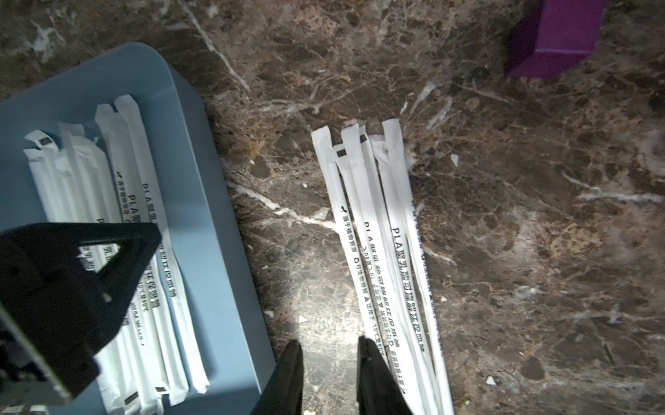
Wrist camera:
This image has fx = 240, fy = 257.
viewer distance to the table at (542, 252): 6.6 in
the point at (284, 193) camera range: 7.4 in
the point at (271, 335) z distance from camera: 7.7 in
distance from camera to the point at (329, 250): 7.3 in
distance camera to the point at (512, 396): 7.0 in
measured depth of the point at (330, 300): 7.4 in
